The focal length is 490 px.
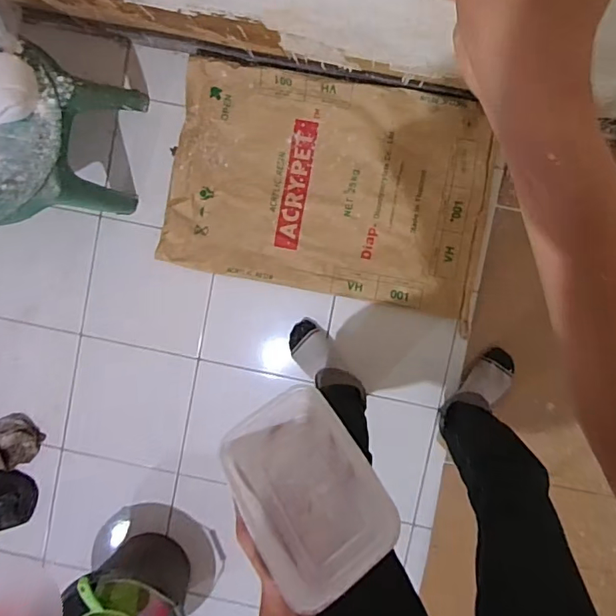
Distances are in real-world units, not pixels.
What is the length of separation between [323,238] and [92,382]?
0.71 m

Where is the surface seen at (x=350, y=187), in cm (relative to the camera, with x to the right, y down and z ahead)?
(10.4, -29.4, 115.4)

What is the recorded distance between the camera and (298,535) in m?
0.53

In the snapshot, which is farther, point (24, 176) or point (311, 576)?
point (24, 176)

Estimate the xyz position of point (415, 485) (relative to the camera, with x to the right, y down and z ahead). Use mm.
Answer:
(271, 426, 1306)

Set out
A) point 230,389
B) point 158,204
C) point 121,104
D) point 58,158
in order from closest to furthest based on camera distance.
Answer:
point 58,158 → point 121,104 → point 158,204 → point 230,389

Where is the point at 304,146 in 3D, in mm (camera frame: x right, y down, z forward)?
(-7, -390, 1142)

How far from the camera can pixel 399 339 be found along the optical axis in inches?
48.82

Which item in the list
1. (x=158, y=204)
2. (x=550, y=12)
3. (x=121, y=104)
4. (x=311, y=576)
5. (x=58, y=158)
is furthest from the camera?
(x=158, y=204)

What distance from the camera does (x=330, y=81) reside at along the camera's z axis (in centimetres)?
108.3

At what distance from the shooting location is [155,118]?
3.837 feet

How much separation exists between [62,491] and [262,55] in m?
1.23

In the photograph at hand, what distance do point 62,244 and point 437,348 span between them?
969mm

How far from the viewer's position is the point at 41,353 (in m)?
1.35

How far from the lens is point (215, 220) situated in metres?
1.20

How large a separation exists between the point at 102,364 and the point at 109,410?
0.410 ft

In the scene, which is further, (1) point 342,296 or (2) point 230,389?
(2) point 230,389

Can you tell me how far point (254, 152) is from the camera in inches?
45.87

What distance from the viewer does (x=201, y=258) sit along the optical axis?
3.963 ft

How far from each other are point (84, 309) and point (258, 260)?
0.48 m

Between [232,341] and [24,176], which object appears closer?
[24,176]

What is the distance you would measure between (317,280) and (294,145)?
331 mm

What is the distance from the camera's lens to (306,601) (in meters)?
0.47
